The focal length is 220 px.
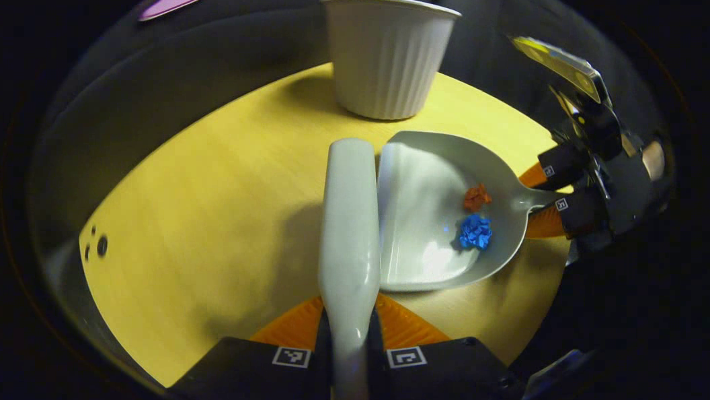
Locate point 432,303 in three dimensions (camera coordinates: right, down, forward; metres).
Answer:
(0.077, 0.114, 0.178)

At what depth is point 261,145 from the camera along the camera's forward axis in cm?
28.1

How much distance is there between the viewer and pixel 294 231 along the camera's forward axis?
0.212 meters

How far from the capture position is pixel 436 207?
222 millimetres

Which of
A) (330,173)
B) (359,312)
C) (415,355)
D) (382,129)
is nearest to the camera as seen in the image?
(415,355)

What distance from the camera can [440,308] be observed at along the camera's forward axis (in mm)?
174

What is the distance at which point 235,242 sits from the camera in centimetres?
19.9

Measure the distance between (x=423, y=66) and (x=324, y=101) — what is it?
0.187m

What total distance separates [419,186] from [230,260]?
22.4 centimetres

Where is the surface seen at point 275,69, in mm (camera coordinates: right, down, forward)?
(-157, -298, 334)

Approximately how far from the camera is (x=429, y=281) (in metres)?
0.181

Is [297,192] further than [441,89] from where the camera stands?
No

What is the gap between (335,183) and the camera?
0.440 feet

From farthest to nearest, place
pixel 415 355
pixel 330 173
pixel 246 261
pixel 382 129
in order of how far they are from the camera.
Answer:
pixel 382 129 → pixel 246 261 → pixel 330 173 → pixel 415 355

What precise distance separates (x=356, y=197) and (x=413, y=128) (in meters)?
0.216

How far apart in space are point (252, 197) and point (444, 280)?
0.231 meters

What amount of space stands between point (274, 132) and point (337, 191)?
0.749ft

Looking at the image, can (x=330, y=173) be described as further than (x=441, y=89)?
No

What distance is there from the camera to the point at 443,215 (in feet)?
0.709

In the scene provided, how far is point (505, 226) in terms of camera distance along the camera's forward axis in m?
0.188

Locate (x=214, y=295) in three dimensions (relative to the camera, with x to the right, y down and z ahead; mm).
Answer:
(-142, 111, 164)

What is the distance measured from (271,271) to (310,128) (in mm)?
229
